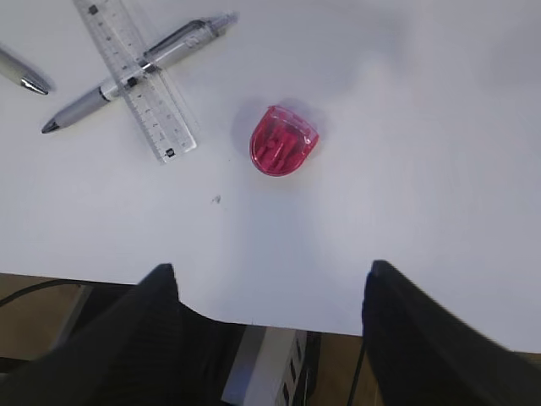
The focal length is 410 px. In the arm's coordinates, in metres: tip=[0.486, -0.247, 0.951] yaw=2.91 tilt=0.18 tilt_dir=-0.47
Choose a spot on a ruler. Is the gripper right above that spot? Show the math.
Ruler: at (158, 109)
Going straight down, the gripper lands at: (305, 141)
Gap right in the picture ≈ -0.095 m
Gap up in the picture ≈ 0.015 m
Picture right, in the arm's axes = (cos(yaw), sin(yaw)) = (cos(2.91), sin(2.91)) = (-0.973, 0.230)
Picture up, in the arm's axes = (-sin(yaw), cos(yaw)) = (-0.230, -0.973)
Move = gap right * picture right + gap up * picture up = -0.095 * (-0.973, 0.230) + 0.015 * (-0.230, -0.973) = (0.089, -0.036) m
Goal = tip + move = (0.486, -0.247) + (0.089, -0.036) = (0.575, -0.283) m
Distance to move = sqrt(0.089^2 + (-0.036)^2) = 0.096 m
Lined up (within 0.02 m)? 0.096 >= 0.02, so no
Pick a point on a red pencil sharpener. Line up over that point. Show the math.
Red pencil sharpener: at (282, 141)
Going straight down, the gripper lands at: (305, 141)
Gap right in the picture ≈ -0.013 m
Gap up in the picture ≈ 0.000 m
Picture right, in the arm's axes = (cos(yaw), sin(yaw)) = (cos(2.91), sin(2.91)) = (-0.973, 0.230)
Picture up, in the arm's axes = (-sin(yaw), cos(yaw)) = (-0.230, -0.973)
Move = gap right * picture right + gap up * picture up = -0.013 * (-0.973, 0.230) + 0.000 * (-0.230, -0.973) = (0.013, -0.003) m
Goal = tip + move = (0.486, -0.247) + (0.013, -0.003) = (0.499, -0.250) m
Distance to move = sqrt(0.013^2 + (-0.003)^2) = 0.013 m
Lined up to begin with (within 0.02 m)? 0.013 < 0.02, so yes
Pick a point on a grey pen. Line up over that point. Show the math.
Grey pen: at (13, 69)
Going straight down, the gripper lands at: (305, 141)
Gap right in the picture ≈ -0.193 m
Gap up in the picture ≈ 0.037 m
Picture right, in the arm's axes = (cos(yaw), sin(yaw)) = (cos(2.91), sin(2.91)) = (-0.973, 0.230)
Picture up, in the arm's axes = (-sin(yaw), cos(yaw)) = (-0.230, -0.973)
Move = gap right * picture right + gap up * picture up = -0.193 * (-0.973, 0.230) + 0.037 * (-0.230, -0.973) = (0.179, -0.080) m
Goal = tip + move = (0.486, -0.247) + (0.179, -0.080) = (0.665, -0.327) m
Distance to move = sqrt(0.179^2 + (-0.080)^2) = 0.196 m
Lined up to begin with (within 0.02 m)? 0.196 >= 0.02, so no
